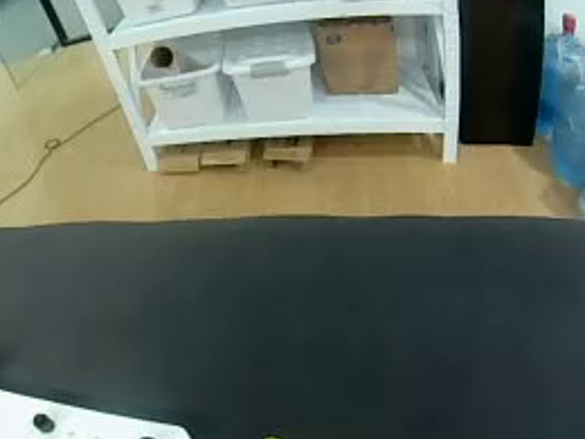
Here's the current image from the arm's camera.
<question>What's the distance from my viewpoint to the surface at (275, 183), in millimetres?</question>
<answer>It's roughly 1657 mm from the lens.</answer>
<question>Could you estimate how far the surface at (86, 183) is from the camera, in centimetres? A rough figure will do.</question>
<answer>Depth: 180 cm.</answer>
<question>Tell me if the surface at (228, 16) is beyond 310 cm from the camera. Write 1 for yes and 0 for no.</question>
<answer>0</answer>
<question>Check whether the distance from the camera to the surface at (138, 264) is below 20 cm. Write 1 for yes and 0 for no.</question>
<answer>0</answer>
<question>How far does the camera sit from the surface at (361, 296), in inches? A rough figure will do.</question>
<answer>I'd estimate 13 in.</answer>
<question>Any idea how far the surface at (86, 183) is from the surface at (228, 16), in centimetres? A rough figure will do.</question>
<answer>It comes to 92 cm.</answer>
